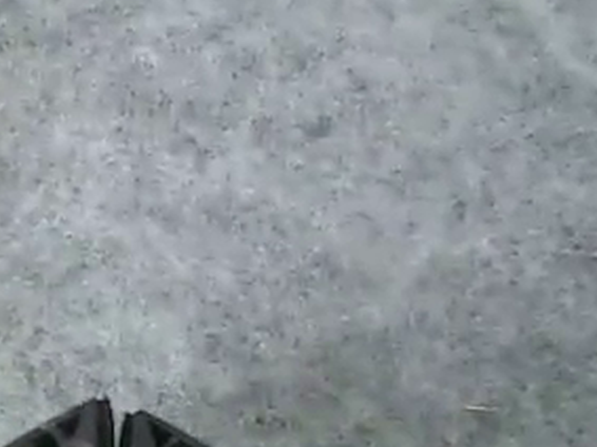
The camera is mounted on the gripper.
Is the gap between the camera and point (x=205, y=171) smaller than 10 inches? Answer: Yes.
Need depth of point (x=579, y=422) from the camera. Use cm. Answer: Around 16.2 centimetres.
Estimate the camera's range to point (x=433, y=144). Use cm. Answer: Around 18.0 centimetres.
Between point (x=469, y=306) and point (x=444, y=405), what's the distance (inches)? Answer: Around 0.7 inches.
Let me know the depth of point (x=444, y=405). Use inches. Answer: Around 6.4 inches.
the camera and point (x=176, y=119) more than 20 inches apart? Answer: No.
